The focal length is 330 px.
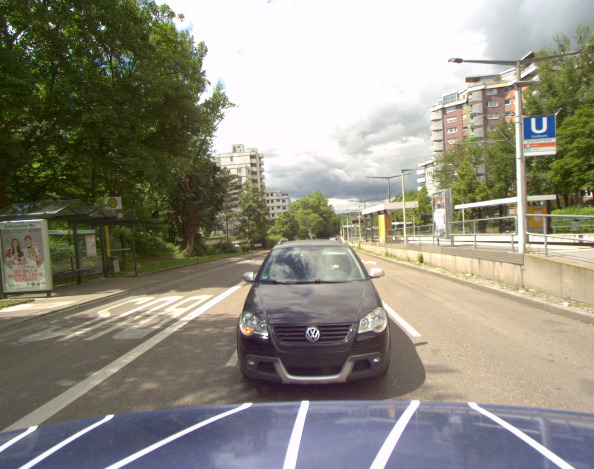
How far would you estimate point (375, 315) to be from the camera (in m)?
3.45

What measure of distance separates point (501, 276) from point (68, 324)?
10338 millimetres

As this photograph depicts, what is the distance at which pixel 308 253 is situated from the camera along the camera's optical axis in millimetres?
4780

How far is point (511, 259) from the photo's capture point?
7.72 metres

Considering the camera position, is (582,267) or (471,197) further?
(471,197)

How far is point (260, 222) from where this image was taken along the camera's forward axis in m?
45.7

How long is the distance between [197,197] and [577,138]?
4433 cm

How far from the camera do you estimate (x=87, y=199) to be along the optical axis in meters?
17.7

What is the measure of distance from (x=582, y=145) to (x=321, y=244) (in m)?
35.4

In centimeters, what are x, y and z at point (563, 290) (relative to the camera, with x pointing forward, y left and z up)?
(616, -516, -108)

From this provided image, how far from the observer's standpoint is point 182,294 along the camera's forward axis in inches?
409

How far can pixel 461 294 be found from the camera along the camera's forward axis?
331 inches

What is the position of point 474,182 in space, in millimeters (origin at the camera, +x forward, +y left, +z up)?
(50146, -27680, 8135)

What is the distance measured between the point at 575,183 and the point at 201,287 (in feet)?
145

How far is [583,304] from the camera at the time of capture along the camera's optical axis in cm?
567

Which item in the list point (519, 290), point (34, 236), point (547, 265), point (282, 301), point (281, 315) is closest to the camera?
point (281, 315)

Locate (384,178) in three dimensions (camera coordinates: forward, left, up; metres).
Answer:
(45.29, -12.25, 7.81)

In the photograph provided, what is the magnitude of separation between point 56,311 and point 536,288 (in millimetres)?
10970

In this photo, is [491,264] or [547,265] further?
[491,264]

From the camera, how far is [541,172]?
41.3 m

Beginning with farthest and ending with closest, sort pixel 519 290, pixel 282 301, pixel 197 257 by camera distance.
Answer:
pixel 197 257 → pixel 519 290 → pixel 282 301

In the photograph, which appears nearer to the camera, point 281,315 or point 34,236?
point 281,315

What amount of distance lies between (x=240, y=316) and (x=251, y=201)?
41.5m
